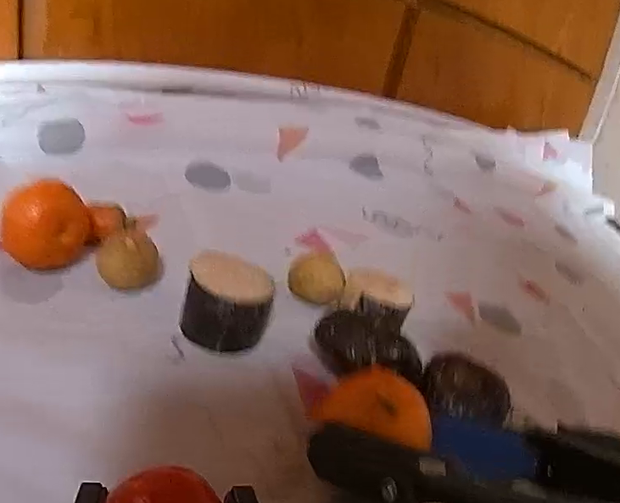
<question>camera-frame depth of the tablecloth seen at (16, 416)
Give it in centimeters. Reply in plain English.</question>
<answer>Approximately 14.0 cm.</answer>
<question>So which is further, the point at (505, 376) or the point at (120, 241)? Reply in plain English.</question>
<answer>That's the point at (505, 376).</answer>
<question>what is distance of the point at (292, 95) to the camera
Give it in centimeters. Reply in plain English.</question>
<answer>Estimated at 50.8 cm.</answer>
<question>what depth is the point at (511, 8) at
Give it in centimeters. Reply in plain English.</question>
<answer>It's roughly 57.8 cm from the lens.</answer>
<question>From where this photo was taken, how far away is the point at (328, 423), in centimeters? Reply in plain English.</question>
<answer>About 15.4 cm from the camera.</answer>
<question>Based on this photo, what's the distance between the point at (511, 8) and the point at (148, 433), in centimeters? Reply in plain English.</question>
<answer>64.9 cm</answer>
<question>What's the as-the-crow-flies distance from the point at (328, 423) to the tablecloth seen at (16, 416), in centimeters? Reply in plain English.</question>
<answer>Estimated: 10.0 cm.</answer>
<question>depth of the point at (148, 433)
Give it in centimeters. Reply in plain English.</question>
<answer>I'd estimate 15.4 cm.</answer>
